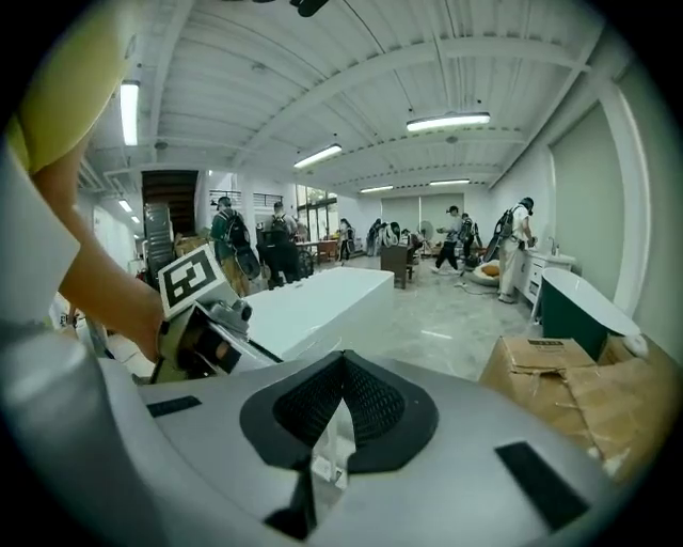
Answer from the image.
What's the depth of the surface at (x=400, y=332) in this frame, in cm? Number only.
150.8
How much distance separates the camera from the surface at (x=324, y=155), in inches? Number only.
104.0
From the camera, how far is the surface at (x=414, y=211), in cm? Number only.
445.5
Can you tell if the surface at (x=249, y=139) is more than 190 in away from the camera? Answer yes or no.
No
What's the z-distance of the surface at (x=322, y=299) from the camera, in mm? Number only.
1027
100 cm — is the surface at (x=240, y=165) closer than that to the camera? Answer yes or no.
No
